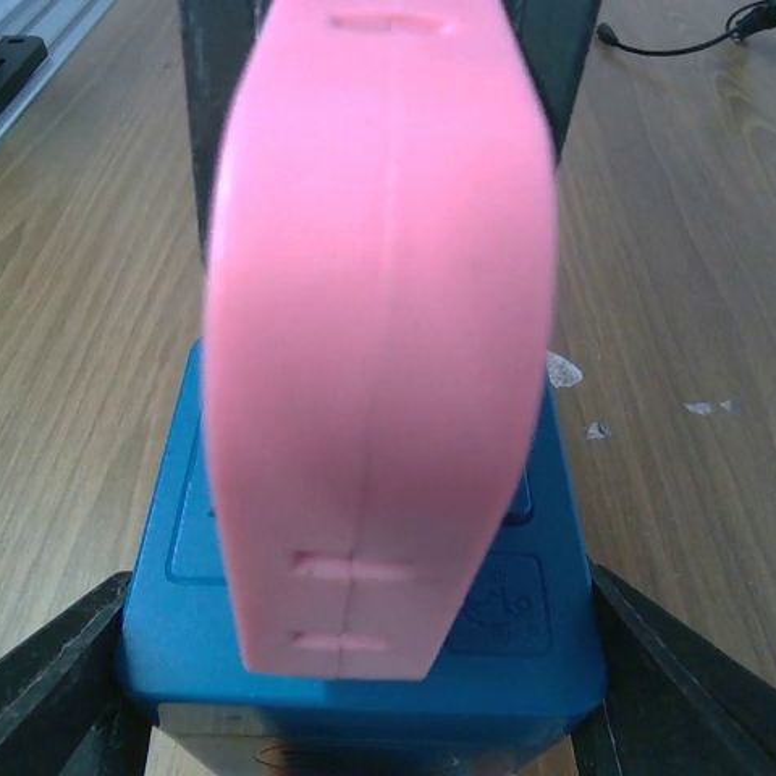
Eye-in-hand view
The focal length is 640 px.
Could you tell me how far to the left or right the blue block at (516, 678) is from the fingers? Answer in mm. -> Should be 18 millimetres right.
